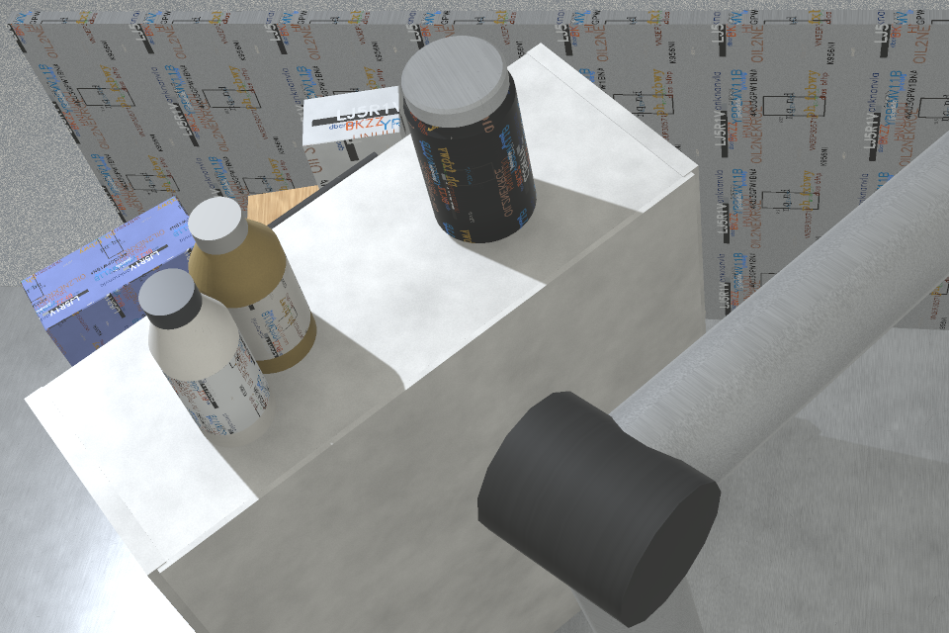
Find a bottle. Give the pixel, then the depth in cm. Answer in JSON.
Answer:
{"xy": [251, 283], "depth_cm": 77.1}

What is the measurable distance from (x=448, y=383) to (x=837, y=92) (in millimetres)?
804

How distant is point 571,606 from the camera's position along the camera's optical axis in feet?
3.888

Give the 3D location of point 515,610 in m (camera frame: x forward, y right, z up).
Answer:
(1.115, 0.033, -0.235)

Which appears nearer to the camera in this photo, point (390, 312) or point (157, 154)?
point (390, 312)

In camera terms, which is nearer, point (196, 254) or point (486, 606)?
point (196, 254)

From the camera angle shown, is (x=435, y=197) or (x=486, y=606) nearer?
(x=435, y=197)

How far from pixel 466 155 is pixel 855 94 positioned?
0.810 meters

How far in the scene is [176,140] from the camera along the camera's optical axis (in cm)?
173.8

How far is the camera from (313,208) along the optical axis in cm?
90.6

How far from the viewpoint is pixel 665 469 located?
1.626ft

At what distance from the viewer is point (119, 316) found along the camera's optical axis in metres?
1.222

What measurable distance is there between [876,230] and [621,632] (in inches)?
7.71

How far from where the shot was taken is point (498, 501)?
20.04 inches

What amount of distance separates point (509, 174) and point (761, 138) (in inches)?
31.72

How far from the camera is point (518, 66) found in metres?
0.949

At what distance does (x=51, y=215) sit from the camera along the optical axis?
2.738 meters

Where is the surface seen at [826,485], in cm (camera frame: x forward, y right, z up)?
(123.2, 31.1, -14.9)
